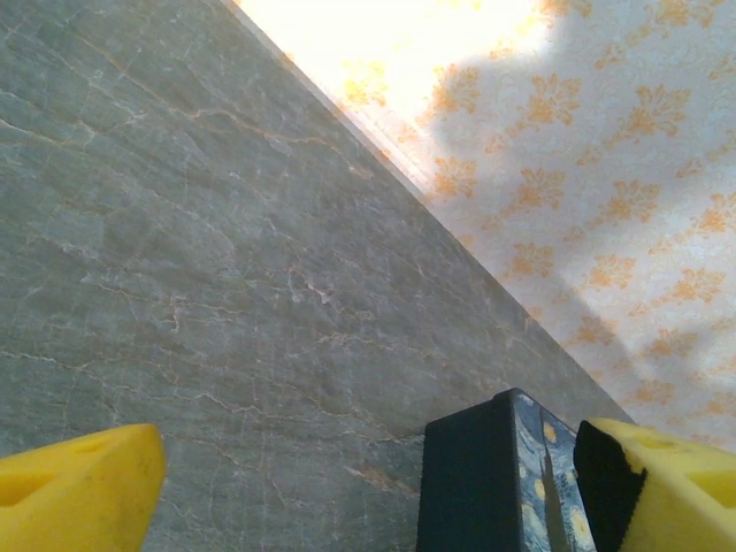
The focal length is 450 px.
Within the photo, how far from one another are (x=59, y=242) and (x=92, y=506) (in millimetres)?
184

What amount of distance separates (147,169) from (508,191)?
37.4 cm

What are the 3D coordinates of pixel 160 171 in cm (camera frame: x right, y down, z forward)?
(-12.5, -6.5, 27.8)

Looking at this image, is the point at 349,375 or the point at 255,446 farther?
the point at 349,375

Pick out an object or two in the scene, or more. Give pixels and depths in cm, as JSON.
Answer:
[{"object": "grey marbled table", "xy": [229, 288], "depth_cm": 27.1}]

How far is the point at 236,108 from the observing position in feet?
1.178

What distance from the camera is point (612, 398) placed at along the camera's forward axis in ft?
2.101

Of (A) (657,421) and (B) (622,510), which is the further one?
(A) (657,421)

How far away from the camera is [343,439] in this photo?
27.3 centimetres

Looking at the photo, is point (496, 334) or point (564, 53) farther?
point (496, 334)

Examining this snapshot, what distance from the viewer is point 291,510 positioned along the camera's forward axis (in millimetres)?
230

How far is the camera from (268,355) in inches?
10.50

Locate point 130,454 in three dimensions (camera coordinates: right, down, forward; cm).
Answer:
(-4.3, 3.3, 8.4)

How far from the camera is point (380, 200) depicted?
444 mm

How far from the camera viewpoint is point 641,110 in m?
0.425

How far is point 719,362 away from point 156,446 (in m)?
0.704

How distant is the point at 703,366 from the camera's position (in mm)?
587

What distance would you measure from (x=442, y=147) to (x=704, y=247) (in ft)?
1.013
